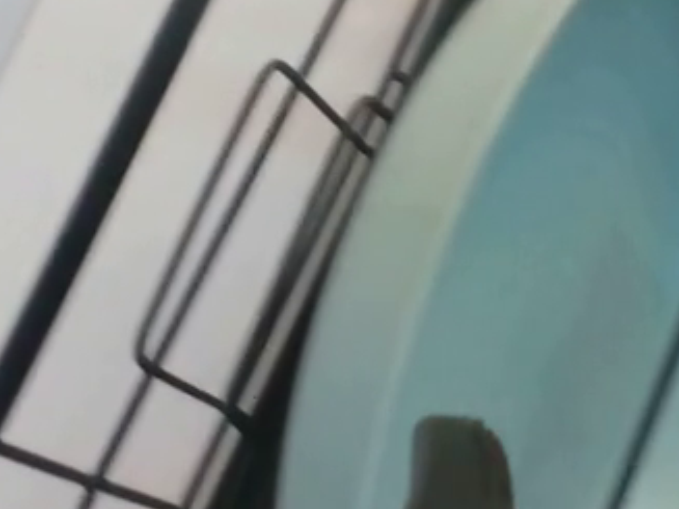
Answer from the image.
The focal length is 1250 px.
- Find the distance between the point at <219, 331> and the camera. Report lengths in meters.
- Roughly 0.42 m
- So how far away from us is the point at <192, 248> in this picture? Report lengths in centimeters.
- Roughly 44 cm
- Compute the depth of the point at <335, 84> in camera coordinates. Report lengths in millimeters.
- Roughly 439 mm
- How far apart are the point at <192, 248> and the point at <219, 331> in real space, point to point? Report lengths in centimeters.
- Roughly 4 cm
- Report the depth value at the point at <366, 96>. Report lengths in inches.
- Roughly 17 in
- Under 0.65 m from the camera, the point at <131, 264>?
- Yes
